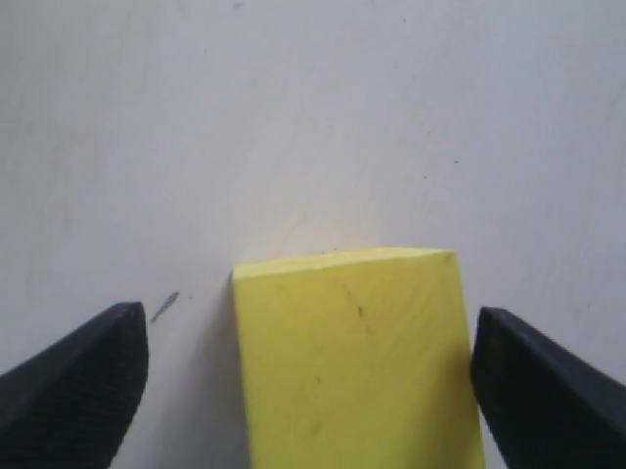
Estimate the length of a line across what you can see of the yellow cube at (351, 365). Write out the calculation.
Actual size ≈ 5.6 cm
Edges: (244, 377), (469, 354)
Size in the image = √((469 - 244)² + (377 - 354)²) = 226 px
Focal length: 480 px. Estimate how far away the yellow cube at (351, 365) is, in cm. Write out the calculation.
Depth = focal length × actual size / size in the image = 480 × 5.6 / 226 = 11.9 cm
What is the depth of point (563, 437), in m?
0.082
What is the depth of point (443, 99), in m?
0.194
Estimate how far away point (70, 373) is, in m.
0.084
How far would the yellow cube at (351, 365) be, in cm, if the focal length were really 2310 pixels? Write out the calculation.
Depth = focal length × actual size / size in the image = 2310 × 5.6 / 226 = 57.2 cm
